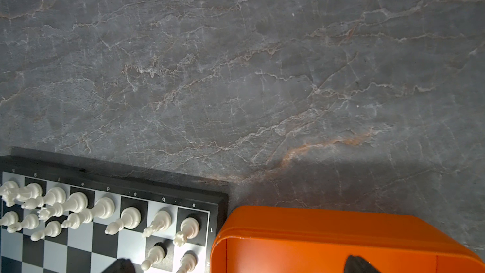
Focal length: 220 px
Operator: After turning this image 90 degrees to the left, is the board seen at (43,270) in the bottom or top half?
Robot: Bottom.
Operator: If you stood behind the camera looking the way it points, which hand would be on the side of the board seen at (43,270): right or left?
Robot: Left.
